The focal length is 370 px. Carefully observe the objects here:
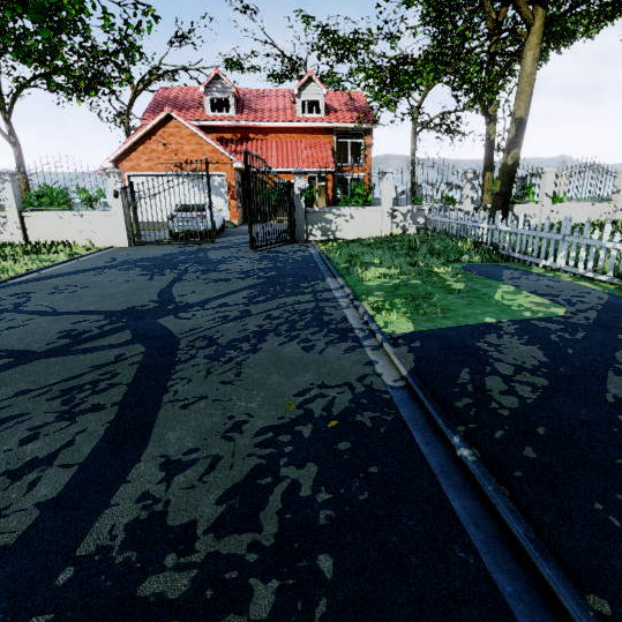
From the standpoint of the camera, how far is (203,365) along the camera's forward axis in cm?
399

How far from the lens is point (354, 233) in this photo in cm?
1399

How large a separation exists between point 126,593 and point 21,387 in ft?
8.89

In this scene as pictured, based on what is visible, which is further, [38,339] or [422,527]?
[38,339]

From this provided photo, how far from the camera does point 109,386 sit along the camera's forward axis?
3621 mm

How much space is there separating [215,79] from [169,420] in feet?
87.1

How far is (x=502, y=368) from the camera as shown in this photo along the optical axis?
357 cm

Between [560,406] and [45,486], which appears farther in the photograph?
[560,406]

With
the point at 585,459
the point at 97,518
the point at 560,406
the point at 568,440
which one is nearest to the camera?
the point at 97,518

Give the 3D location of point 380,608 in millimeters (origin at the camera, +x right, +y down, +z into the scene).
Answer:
(305, 1280, 1652)

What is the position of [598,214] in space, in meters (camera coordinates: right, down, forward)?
(11.99, -4.06, 14.52)

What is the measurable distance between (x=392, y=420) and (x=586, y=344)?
260 centimetres

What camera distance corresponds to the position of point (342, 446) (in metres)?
2.67

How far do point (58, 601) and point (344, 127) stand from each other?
27.4 metres

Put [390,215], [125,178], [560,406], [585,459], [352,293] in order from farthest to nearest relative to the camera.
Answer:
[125,178] → [390,215] → [352,293] → [560,406] → [585,459]

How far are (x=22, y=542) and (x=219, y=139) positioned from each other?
86.8ft

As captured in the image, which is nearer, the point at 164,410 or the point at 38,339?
the point at 164,410

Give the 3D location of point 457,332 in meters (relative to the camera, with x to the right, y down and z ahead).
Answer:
(1.82, 0.26, 4.49)

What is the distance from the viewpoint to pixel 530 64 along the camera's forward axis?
37.6 feet

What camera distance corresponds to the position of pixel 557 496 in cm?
213

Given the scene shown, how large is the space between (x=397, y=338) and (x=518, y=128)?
38.5 ft

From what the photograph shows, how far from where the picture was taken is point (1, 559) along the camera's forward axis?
6.49ft

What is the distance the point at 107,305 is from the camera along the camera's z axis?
6225 millimetres
